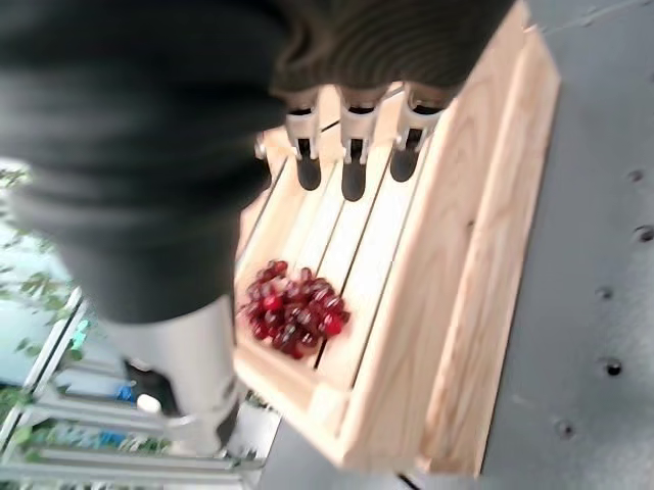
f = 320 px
Estimate the distance between the camera and the surface at (x=431, y=425). In centimetres, please. No need to be exact.

19 cm

Now find how far the surface at (x=301, y=26) is from the surface at (x=431, y=425). In centimetres, please. No need to be exact.

20 cm

what is distance of the surface at (x=227, y=432) to the camera
In centimetres, please. No need to be exact.

9 cm

Tell me which of the surface at (x=282, y=317) and the surface at (x=318, y=409) sits nearer to the lens.

the surface at (x=318, y=409)

Which one's further back, the surface at (x=508, y=25) or the surface at (x=301, y=26)?

the surface at (x=508, y=25)

